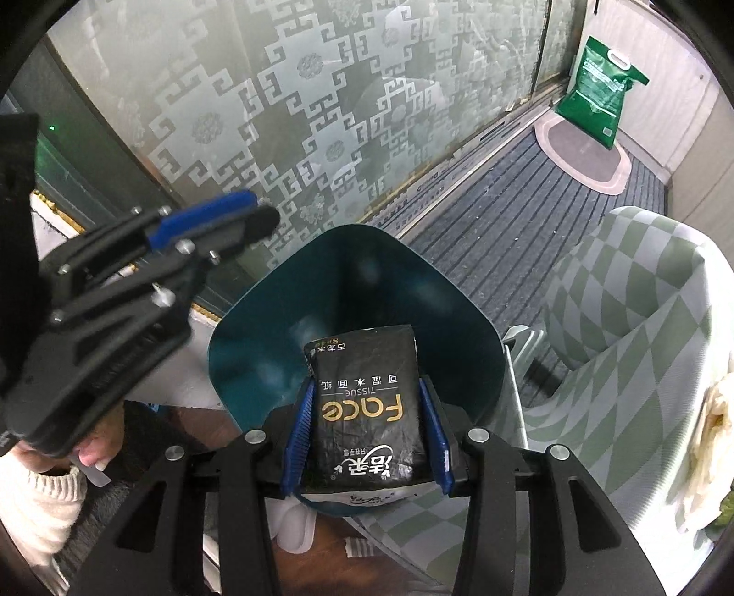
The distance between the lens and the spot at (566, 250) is 0.530 metres.
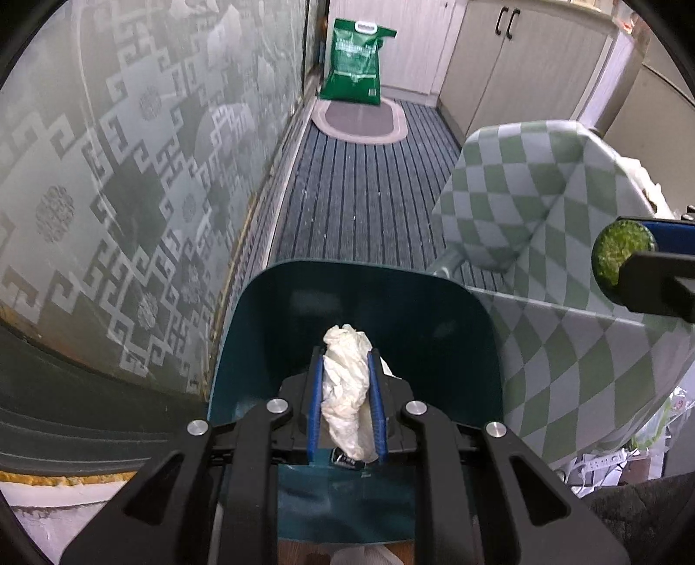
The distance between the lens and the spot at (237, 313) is 0.196 metres.
